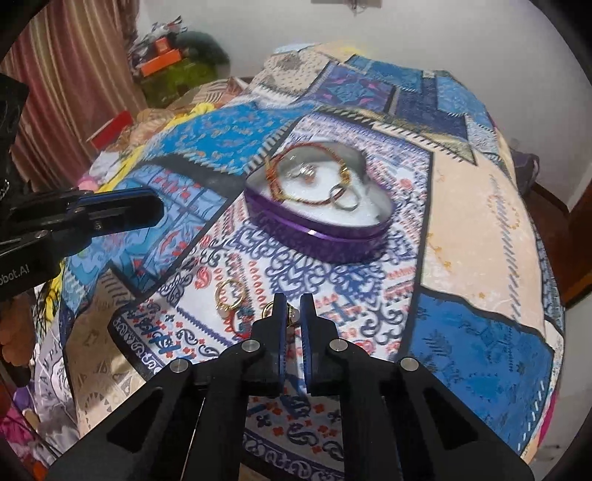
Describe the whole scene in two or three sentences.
A black gripper reaches over a surface covered with a patchwork-patterned cloth in blue, cream and red. A purple container with a bracelet and other jewelry in it sits on the cloth, and more small pieces of jewelry lie nearby. Behind it are a striped curtain, a pale wall and a pile of assorted items.
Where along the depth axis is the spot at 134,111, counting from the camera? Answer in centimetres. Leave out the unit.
127.4
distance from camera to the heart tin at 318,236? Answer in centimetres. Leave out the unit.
13.4
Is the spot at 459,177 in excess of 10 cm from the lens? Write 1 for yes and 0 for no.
1
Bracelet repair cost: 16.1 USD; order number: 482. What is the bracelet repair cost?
The bracelet repair cost is 16.1 USD.
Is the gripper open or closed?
The gripper is nearly closed, with only a narrow gap between its fingers.
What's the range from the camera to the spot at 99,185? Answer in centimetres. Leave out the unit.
54.7
